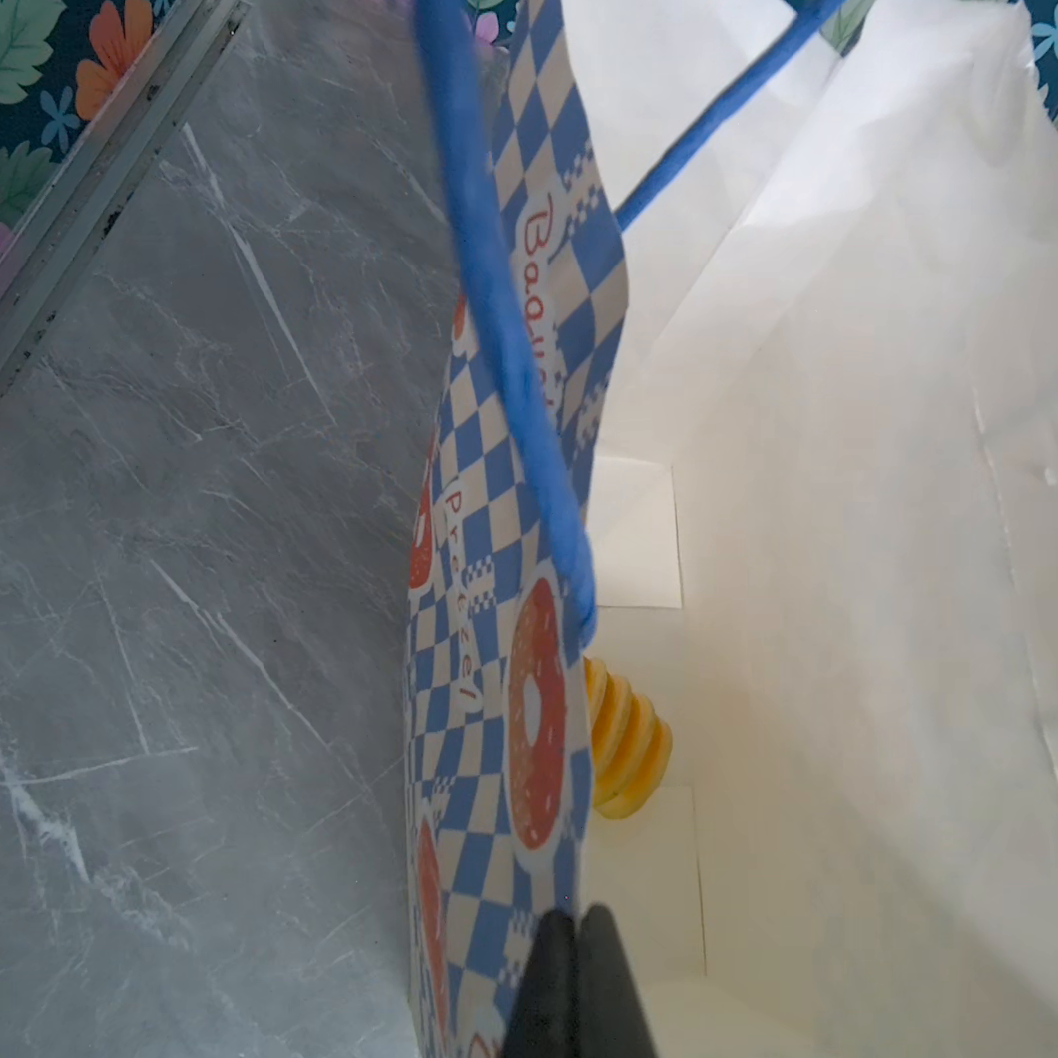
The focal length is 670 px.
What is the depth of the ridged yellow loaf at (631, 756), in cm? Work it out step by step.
True span ≈ 6.6 cm
Edges: (628, 681), (634, 813)
Span in pixels = sqrt((634 - 628)^2 + (813 - 681)^2) = 132 px
Depth = focal length * true span / span in pixels = 670 * 6.6 / 132 = 33.5 cm
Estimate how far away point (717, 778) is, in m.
0.350
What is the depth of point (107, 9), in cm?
42.0
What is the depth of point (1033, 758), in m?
0.179
